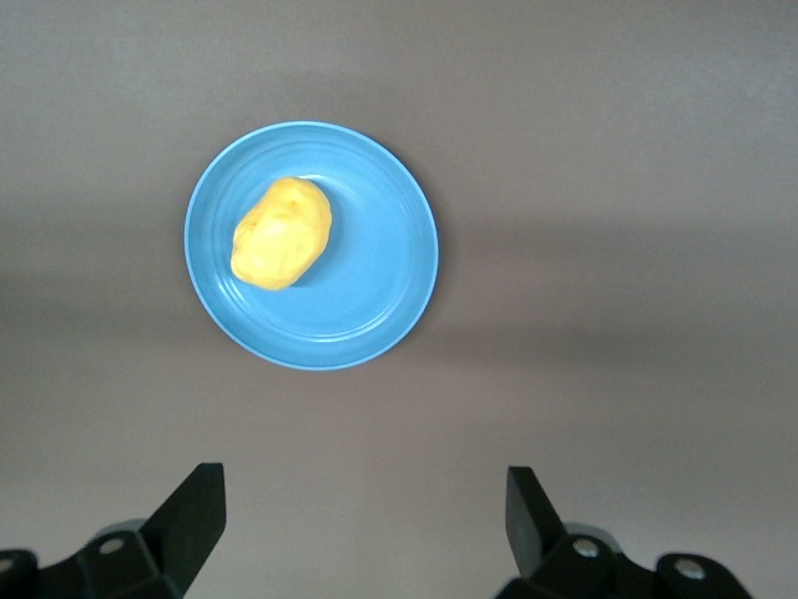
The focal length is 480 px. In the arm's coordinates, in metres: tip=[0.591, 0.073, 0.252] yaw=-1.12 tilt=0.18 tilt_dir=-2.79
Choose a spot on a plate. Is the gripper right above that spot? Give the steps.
Plate: at (364, 293)
Going straight down, the gripper lands at: (391, 287)
Error right in the picture ≈ -0.022 m
Error up in the picture ≈ -0.006 m
Picture right, in the arm's axes = (cos(yaw), sin(yaw)) = (cos(-1.12), sin(-1.12)) = (0.436, -0.900)
Picture up, in the arm's axes = (-sin(yaw), cos(yaw)) = (0.900, 0.436)
Move = error right * picture right + error up * picture up = -0.022 * (0.436, -0.900) + (-0.006) * (0.900, 0.436) = (-0.015, 0.017) m
Goal = tip + move = (0.591, 0.073) + (-0.015, 0.017) = (0.576, 0.090) m
Length of the move = sqrt((-0.015)^2 + 0.017^2) = 0.023 m
Lined up (within 0.02 m)? 0.023 >= 0.02, so no
